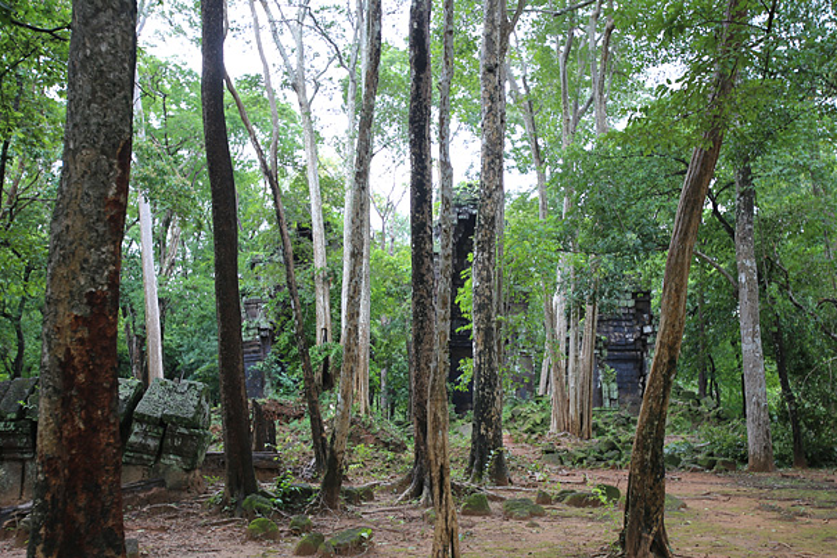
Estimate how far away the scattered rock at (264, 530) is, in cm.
671.9
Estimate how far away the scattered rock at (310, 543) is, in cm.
605.1
